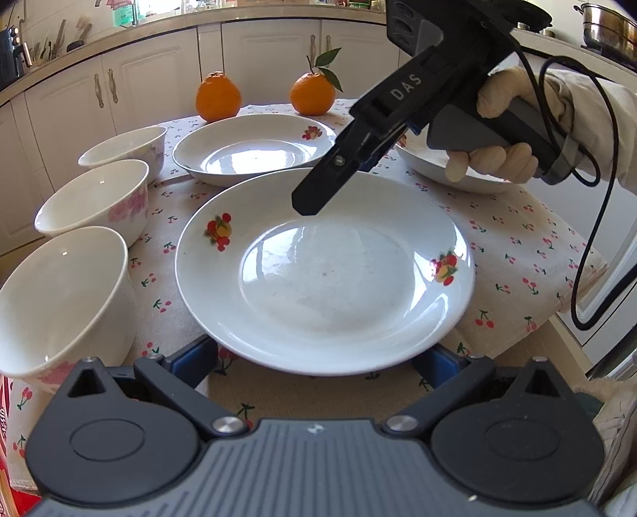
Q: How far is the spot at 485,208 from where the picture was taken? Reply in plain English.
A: I'd estimate 274 millimeters.
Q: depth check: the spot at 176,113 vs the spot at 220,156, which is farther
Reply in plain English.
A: The spot at 176,113.
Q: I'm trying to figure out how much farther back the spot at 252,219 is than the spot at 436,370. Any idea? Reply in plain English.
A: The spot at 252,219 sits 111 millimeters further back.
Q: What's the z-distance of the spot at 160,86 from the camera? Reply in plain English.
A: Estimated at 841 millimeters.
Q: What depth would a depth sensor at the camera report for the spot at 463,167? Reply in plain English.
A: Close to 184 millimeters.
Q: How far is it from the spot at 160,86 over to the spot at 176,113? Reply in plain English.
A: It's about 136 millimeters.
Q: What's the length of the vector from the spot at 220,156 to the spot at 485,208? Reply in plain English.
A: Estimated: 310 millimeters.
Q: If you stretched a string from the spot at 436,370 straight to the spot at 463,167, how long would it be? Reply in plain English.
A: Estimated: 147 millimeters.
